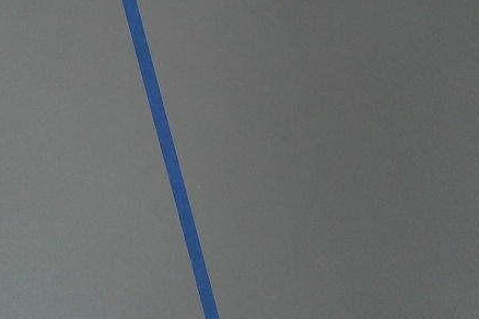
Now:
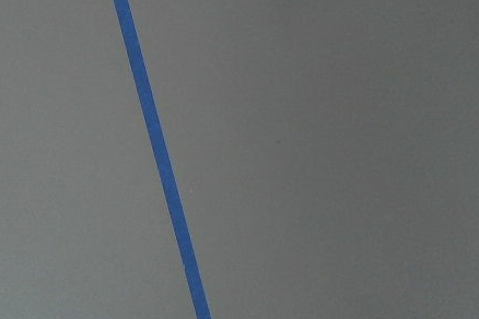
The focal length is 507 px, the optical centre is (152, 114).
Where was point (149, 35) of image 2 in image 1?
[157, 34]
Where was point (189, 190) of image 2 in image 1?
[196, 187]
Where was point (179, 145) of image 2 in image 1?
[187, 142]
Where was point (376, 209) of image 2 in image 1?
[382, 206]
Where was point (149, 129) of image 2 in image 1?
[156, 126]
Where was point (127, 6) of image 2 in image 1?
[135, 4]
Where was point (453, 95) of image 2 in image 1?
[459, 93]
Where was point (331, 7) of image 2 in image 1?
[338, 5]
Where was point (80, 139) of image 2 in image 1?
[89, 136]
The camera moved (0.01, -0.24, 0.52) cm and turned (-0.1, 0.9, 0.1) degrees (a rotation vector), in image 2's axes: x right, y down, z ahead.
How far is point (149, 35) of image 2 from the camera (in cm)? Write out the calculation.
Match in image 1: (157, 34)
Lens distortion: small
Corrected for the turn = (157, 34) rotated by (0.1, -0.9, -0.1) degrees = (149, 33)
Parallax in y = 33 − 35 = -2 px, too small to triangulate
Depth ≈ 36.5 cm
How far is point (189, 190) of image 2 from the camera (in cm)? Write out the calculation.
Match in image 1: (196, 187)
Lens distortion: small
Corrected for the turn = (196, 187) rotated by (0.1, -0.9, -0.1) degrees = (188, 186)
Parallax in y = 186 − 190 = -4 px, too small to triangulate
Depth ≈ 37.3 cm
